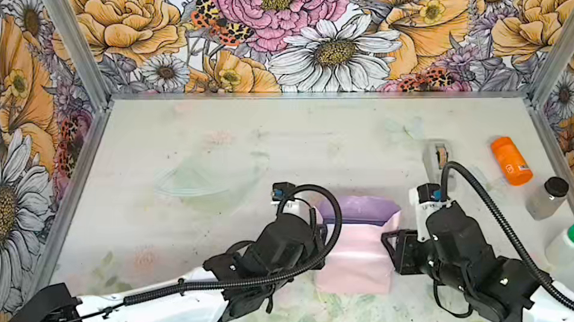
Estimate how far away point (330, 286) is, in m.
0.875
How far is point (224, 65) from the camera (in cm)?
121.9
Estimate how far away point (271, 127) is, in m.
1.189
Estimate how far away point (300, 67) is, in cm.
122.5
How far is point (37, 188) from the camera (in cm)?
98.8
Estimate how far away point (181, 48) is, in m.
1.171
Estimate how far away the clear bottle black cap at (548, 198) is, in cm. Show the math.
Edges: (529, 216), (566, 180)
Physical size ≈ 10.8 cm
Apparent size = sqrt((566 - 529)^2 + (216 - 180)^2) = 52 px
Focal length ≈ 460 px
Distance from the camera = focal length * physical size / apparent size = 460 * 10.8 / 52 = 95.5 cm
